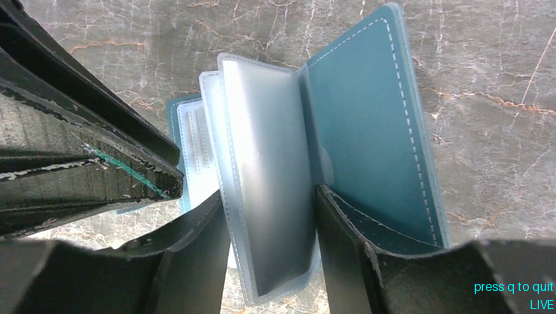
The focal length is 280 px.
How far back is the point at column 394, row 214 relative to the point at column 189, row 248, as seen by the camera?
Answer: about 3.0 cm
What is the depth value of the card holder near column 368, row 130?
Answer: about 10.9 cm
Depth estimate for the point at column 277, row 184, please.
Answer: about 12.0 cm
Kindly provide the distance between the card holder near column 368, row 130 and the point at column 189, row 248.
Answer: about 7.6 cm
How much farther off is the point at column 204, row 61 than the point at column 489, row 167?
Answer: about 3.3 cm
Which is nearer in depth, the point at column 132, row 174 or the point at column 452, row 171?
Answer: the point at column 132, row 174
